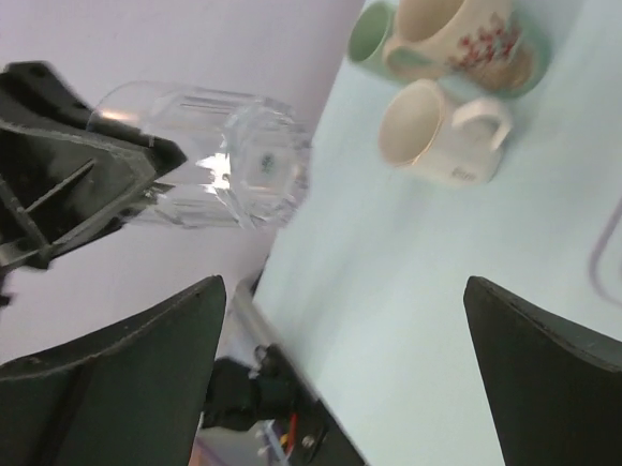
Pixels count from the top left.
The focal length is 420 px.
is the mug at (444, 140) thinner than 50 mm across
No.
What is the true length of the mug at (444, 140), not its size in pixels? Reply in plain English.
close to 118 mm
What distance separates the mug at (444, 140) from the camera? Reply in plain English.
That's 359 mm.
